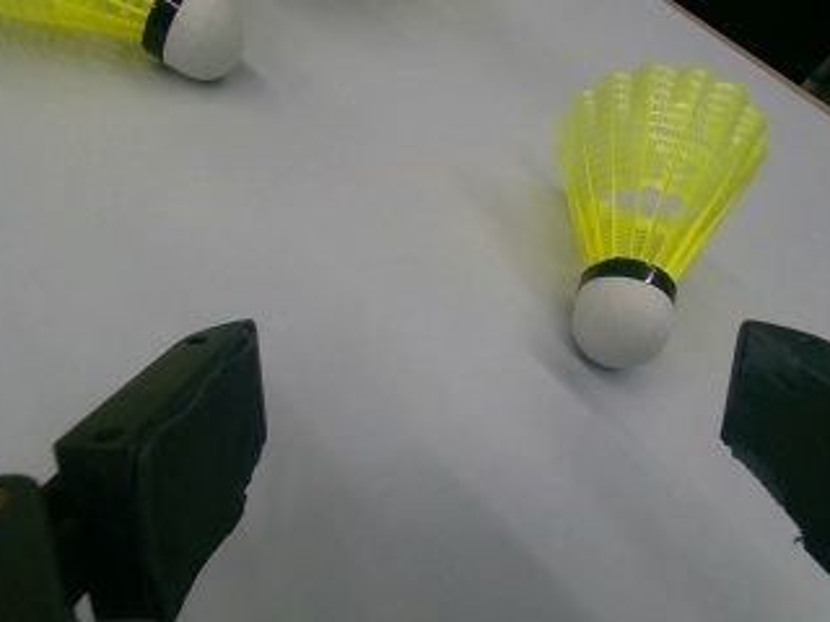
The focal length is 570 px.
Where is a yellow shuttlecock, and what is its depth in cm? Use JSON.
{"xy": [660, 143], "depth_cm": 15.5}
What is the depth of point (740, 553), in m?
0.135
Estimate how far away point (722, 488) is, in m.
0.146
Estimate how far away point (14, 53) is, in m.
0.162
